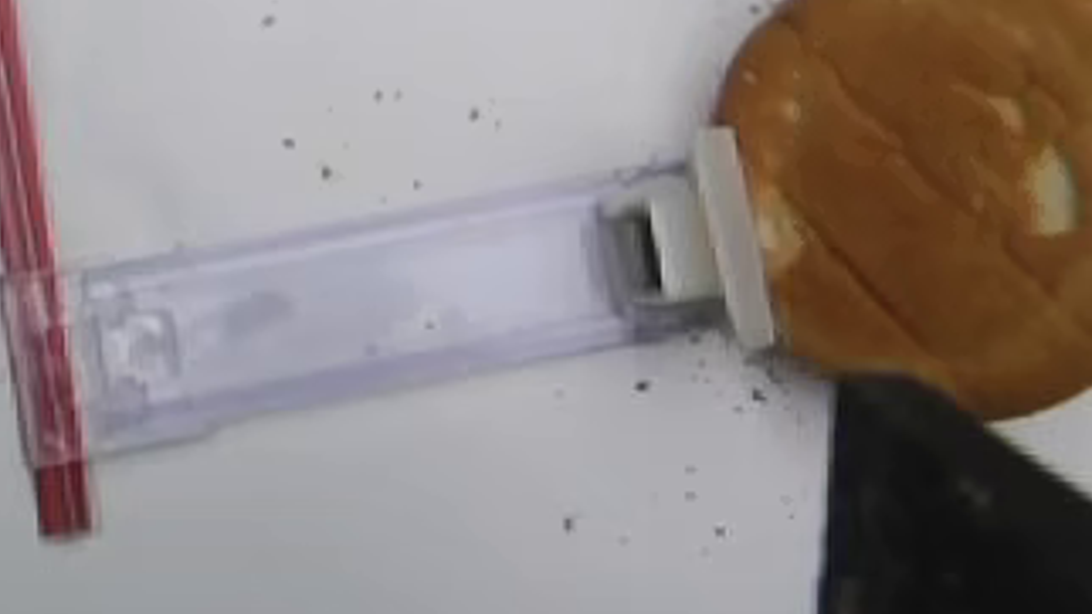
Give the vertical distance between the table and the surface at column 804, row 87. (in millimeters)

33

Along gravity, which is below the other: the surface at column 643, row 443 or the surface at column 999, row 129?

surface at column 643, row 443

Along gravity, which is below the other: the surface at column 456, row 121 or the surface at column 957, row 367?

surface at column 456, row 121

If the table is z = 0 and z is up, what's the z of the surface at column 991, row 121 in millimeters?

55

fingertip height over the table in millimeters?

216

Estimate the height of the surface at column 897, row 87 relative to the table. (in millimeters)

45

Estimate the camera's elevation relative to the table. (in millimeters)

339

